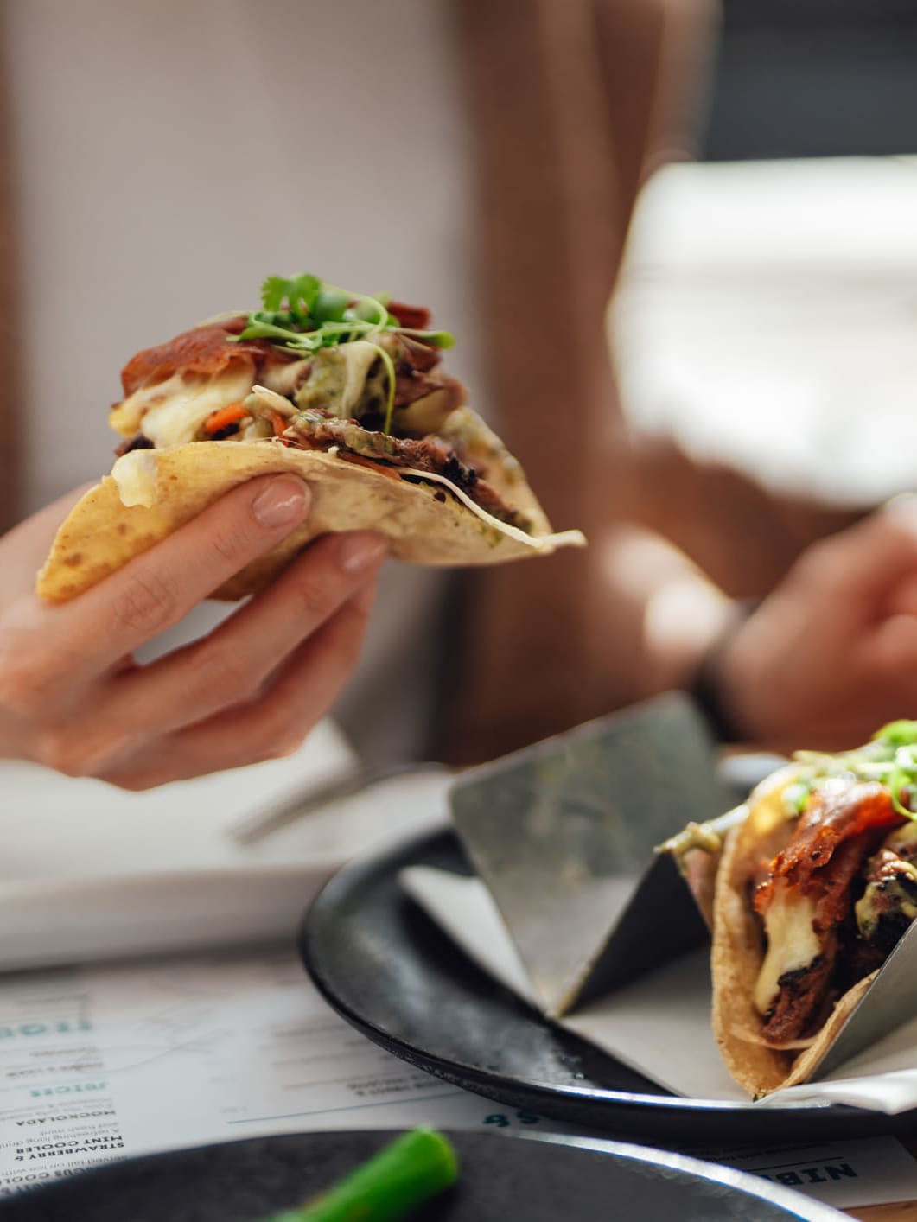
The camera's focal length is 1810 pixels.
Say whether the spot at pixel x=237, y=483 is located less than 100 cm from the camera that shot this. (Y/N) Y
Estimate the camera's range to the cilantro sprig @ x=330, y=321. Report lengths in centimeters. 46.8 cm
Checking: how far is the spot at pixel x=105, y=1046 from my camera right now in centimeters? 44.0 cm
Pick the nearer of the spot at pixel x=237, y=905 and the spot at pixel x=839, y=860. the spot at pixel x=839, y=860
